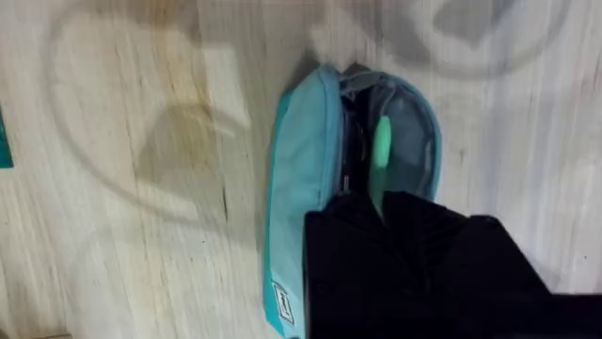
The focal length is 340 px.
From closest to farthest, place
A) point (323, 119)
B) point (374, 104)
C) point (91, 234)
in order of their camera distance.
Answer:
point (323, 119) < point (374, 104) < point (91, 234)

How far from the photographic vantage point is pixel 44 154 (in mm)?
252

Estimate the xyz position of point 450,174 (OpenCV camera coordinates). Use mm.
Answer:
(136, 2, 308)

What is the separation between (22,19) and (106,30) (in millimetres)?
52

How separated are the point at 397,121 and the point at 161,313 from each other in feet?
0.837

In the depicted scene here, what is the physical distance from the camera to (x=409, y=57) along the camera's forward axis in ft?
0.898

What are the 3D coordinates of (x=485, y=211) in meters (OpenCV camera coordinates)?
(0.177, 0.036, 0.324)

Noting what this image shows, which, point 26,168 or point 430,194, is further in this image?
point 26,168

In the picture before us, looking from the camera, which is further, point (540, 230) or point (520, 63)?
point (540, 230)

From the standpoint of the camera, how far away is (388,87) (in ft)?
0.737

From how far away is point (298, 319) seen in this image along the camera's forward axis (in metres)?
0.259

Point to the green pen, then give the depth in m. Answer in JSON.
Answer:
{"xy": [378, 154], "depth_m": 0.210}

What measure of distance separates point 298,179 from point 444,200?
16.7 cm

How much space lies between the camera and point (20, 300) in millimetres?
280

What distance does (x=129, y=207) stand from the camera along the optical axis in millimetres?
272

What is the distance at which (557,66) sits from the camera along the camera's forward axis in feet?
0.968

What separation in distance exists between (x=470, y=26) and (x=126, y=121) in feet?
0.912

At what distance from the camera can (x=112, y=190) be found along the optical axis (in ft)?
0.874
